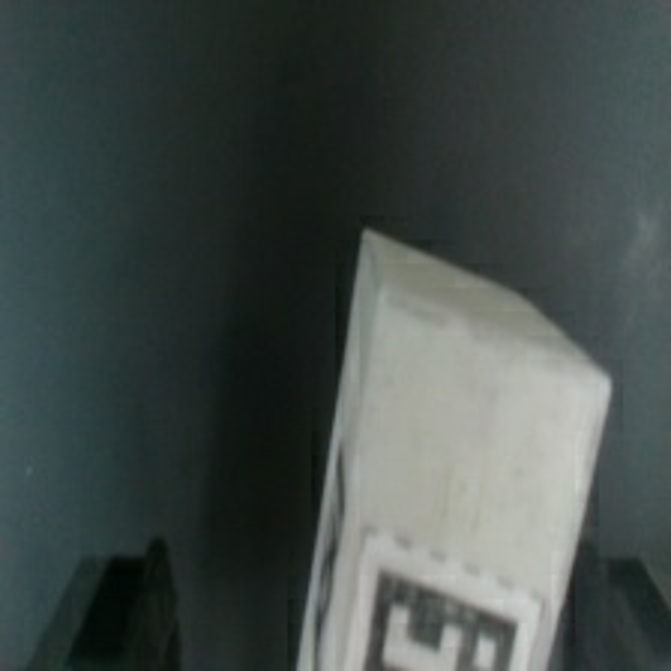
Question: What's the depth to the leg at (x=450, y=420)? Measure in centimeters.
Answer: Roughly 6.0 centimetres.

Question: Work out how far the leg at (x=450, y=420) is from point (x=175, y=432). Measure in centimeters.
Answer: Roughly 5.4 centimetres.

Question: How far back from the lens is point (x=175, y=432)? Measure in centimeters.
Answer: Roughly 9.0 centimetres.

Question: What's the depth of point (x=10, y=88) in this frame? Measure in centimeters.
Answer: Roughly 8.0 centimetres.

